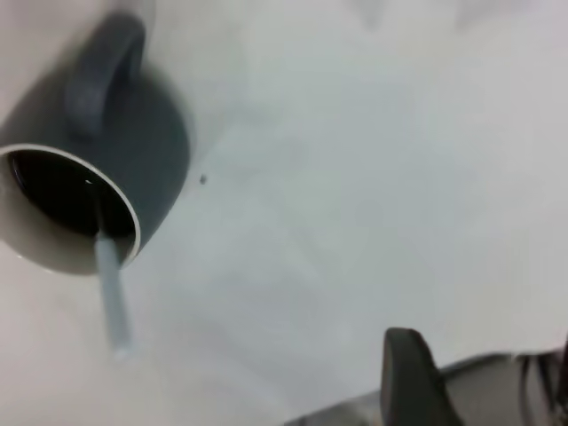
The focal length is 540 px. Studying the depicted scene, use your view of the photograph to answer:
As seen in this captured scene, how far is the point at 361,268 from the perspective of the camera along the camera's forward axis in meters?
0.395

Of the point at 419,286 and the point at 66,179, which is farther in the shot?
the point at 419,286

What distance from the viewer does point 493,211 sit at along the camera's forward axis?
1.149 ft

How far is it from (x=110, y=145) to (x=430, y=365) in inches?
7.71

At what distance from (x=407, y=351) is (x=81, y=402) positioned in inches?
20.05

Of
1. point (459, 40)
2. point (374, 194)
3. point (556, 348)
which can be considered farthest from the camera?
point (556, 348)

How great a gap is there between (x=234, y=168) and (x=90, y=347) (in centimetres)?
24.4

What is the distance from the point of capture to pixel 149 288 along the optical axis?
0.433m

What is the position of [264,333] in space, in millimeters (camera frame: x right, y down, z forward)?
(-13, 97, 450)

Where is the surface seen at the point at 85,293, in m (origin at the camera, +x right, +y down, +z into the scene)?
(-0.158, 0.062, 0.445)

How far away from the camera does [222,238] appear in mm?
392

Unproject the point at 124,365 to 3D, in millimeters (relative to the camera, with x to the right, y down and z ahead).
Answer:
(-141, 135, 496)

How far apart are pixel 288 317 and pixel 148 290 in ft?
0.376

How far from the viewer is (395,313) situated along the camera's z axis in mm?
419

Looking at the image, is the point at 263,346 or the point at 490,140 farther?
the point at 263,346

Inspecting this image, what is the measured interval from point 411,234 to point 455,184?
4.8 cm

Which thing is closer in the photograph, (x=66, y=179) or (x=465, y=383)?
(x=66, y=179)

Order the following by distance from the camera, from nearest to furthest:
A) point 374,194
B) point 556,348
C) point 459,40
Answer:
1. point 459,40
2. point 374,194
3. point 556,348

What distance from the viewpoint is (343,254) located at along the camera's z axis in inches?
15.28

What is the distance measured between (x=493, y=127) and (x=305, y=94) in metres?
0.110

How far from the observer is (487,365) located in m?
0.436

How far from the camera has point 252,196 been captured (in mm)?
365

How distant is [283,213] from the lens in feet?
1.217
